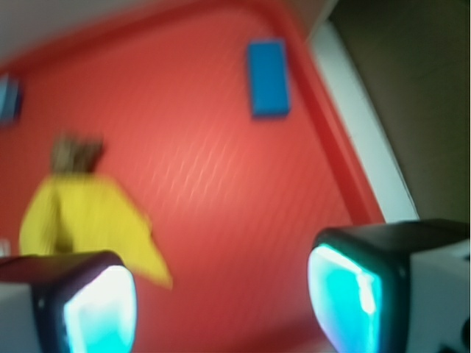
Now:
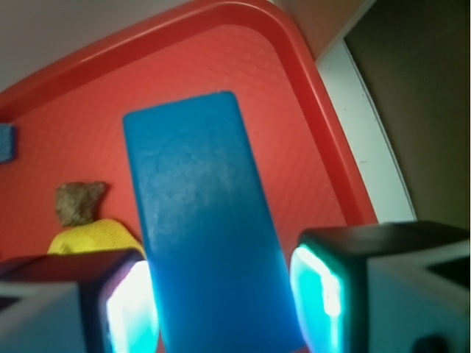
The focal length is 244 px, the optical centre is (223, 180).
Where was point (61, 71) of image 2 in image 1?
[72, 39]
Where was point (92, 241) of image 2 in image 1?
[83, 191]
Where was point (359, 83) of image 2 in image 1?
[348, 64]
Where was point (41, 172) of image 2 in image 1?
[40, 132]
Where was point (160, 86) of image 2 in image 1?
[163, 57]
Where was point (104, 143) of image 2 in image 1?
[105, 105]
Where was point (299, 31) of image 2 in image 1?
[291, 12]
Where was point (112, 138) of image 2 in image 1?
[114, 101]
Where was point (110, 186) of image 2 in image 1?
[107, 146]
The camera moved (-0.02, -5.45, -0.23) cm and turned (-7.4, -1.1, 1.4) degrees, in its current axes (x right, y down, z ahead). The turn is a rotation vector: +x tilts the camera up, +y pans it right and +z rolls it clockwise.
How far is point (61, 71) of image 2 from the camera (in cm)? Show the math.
In image 1: (72, 39)
Lens distortion: too large to triangulate
Depth ≈ 18.0 cm
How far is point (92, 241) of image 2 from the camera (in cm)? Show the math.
In image 1: (83, 191)
Lens distortion: small
With the camera's turn undone = (83, 191) rotated by (7.4, 1.1, -1.4) degrees = (89, 163)
Disparity in y = 163 − 241 = -78 px
Pixels from centre = 163 − 180 = -17 px
Depth = (focal length × move down − pixels from centre × move ahead) ÷ disparity = (244 × (-5.45) − (-17) × (-0.23)) ÷ (-78) = (-1329.8 − 3.91) ÷ (-78) = -1333.71 ÷ (-78) = 17.1 cm
